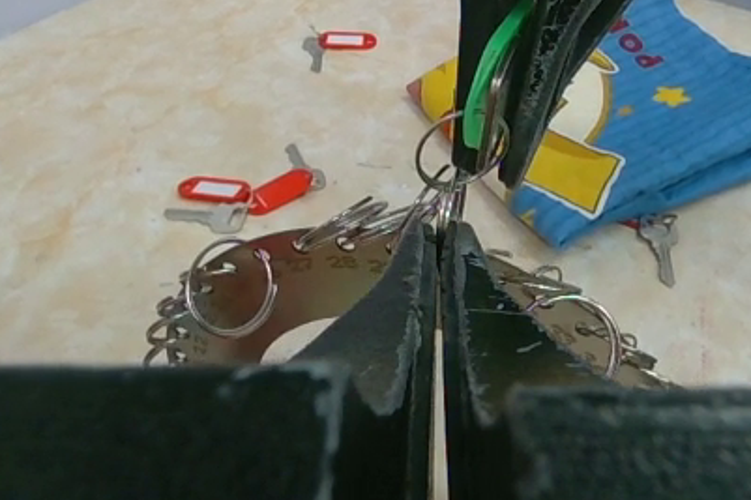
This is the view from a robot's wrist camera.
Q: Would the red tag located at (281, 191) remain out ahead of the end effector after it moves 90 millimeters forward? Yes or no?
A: yes
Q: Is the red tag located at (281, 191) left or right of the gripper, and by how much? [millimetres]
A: 103 millimeters to the left
